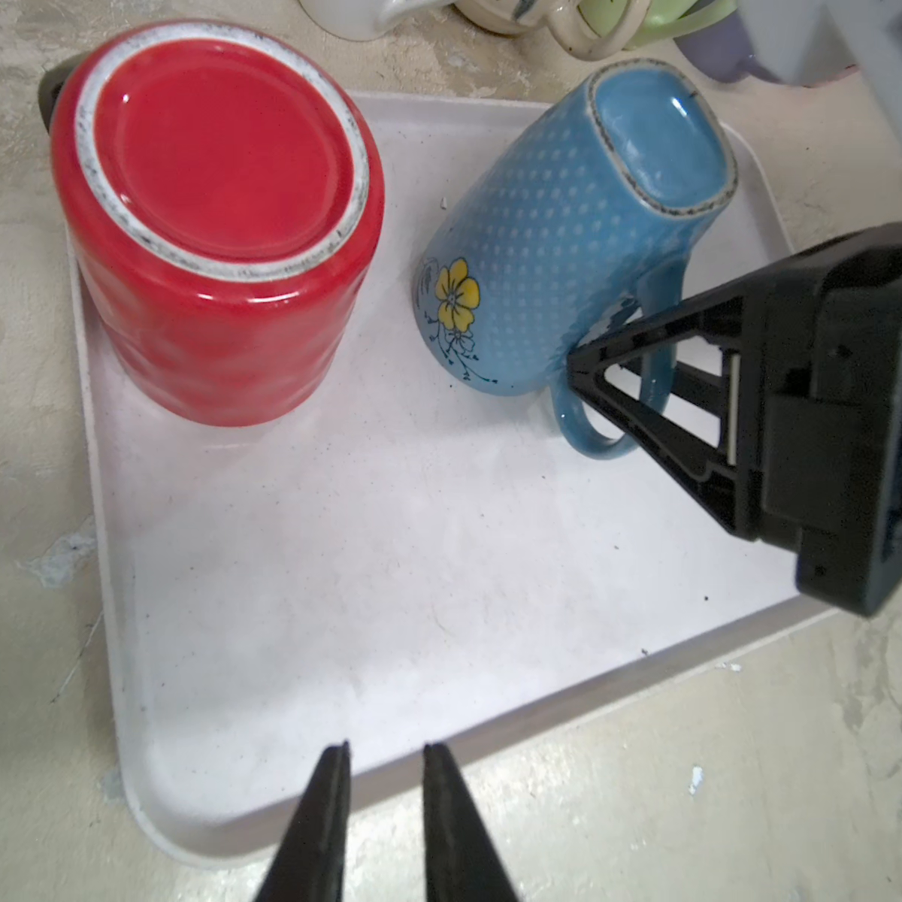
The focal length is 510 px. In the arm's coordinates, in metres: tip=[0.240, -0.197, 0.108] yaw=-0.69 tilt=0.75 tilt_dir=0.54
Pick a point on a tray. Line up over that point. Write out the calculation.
Tray: at (309, 622)
Spot straight below the gripper: (318, 648)
Gap right in the picture: about -0.003 m
Gap up in the picture: about 0.008 m
Picture right, in the arm's axes = (cos(yaw), sin(yaw)) = (cos(-0.69), sin(-0.69)) = (0.771, -0.637)
Picture up, in the arm's axes = (-sin(yaw), cos(yaw)) = (0.637, 0.771)
Move = gap right * picture right + gap up * picture up = -0.003 * (0.771, -0.637) + 0.008 * (0.637, 0.771) = (0.003, 0.008) m
New position = tip + move = (0.240, -0.197) + (0.003, 0.008) = (0.243, -0.189) m
Distance to move = sqrt(0.003^2 + 0.008^2) = 0.009 m
Lined up before the move (within 0.02 m)? 0.009 < 0.02, so yes
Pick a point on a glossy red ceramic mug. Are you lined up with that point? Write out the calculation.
Glossy red ceramic mug: at (214, 152)
Spot straight below the gripper: (318, 648)
Gap right in the picture: about -0.040 m
Gap up in the picture: about 0.116 m
Picture right, in the arm's axes = (cos(yaw), sin(yaw)) = (cos(-0.69), sin(-0.69)) = (0.771, -0.637)
Picture up, in the arm's axes = (-sin(yaw), cos(yaw)) = (0.637, 0.771)
Move = gap right * picture right + gap up * picture up = -0.040 * (0.771, -0.637) + 0.116 * (0.637, 0.771) = (0.043, 0.115) m
New position = tip + move = (0.240, -0.197) + (0.043, 0.115) = (0.283, -0.082) m
Distance to move = sqrt(0.043^2 + 0.115^2) = 0.123 m
Lined up (within 0.02 m)? 0.123 >= 0.02, so no
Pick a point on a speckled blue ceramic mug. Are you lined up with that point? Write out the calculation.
Speckled blue ceramic mug: at (564, 242)
Spot straight below the gripper: (318, 648)
Gap right in the picture: about 0.062 m
Gap up in the picture: about 0.118 m
Picture right, in the arm's axes = (cos(yaw), sin(yaw)) = (cos(-0.69), sin(-0.69)) = (0.771, -0.637)
Picture up, in the arm's axes = (-sin(yaw), cos(yaw)) = (0.637, 0.771)
Move = gap right * picture right + gap up * picture up = 0.062 * (0.771, -0.637) + 0.118 * (0.637, 0.771) = (0.123, 0.051) m
New position = tip + move = (0.240, -0.197) + (0.123, 0.051) = (0.363, -0.146) m
Distance to move = sqrt(0.123^2 + 0.051^2) = 0.133 m
Lined up (within 0.02 m)? 0.133 >= 0.02, so no
